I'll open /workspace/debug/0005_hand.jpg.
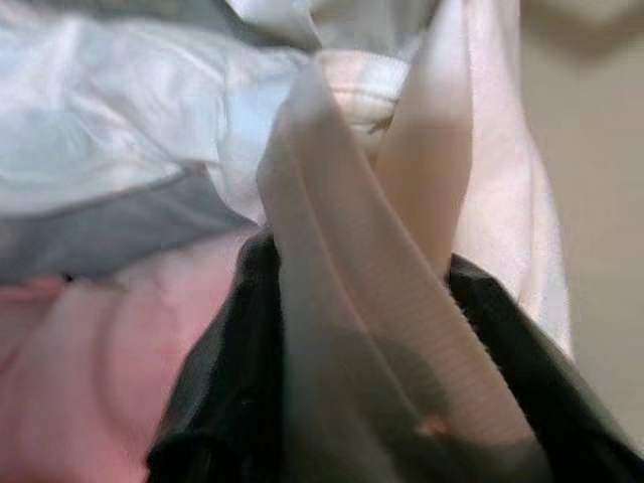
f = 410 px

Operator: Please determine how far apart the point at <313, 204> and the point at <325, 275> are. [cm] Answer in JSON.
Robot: {"answer_cm": 1.3}
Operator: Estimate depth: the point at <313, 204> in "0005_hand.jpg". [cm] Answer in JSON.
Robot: {"answer_cm": 7.2}
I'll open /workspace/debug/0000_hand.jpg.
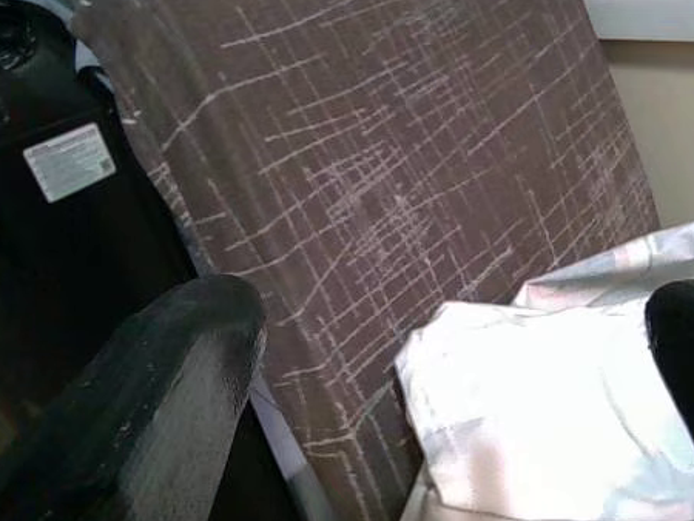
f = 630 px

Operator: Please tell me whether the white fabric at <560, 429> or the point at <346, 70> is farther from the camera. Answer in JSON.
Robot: {"answer": "point at <346, 70>"}
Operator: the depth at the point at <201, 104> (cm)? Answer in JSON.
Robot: {"answer_cm": 31.2}
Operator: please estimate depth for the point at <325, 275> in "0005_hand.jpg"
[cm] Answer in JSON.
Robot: {"answer_cm": 6.6}
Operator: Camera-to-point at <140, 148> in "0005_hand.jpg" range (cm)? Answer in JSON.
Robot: {"answer_cm": 20.4}
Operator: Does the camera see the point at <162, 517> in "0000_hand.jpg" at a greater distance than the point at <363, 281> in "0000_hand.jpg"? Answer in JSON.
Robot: {"answer": false}
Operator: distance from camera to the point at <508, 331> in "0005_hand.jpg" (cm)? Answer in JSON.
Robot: {"answer_cm": 6.2}
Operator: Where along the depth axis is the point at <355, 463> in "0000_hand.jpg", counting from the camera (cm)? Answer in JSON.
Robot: {"answer_cm": 35.7}
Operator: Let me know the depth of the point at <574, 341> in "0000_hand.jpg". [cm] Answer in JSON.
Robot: {"answer_cm": 33.2}
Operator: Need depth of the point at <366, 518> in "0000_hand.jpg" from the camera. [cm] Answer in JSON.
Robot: {"answer_cm": 36.7}
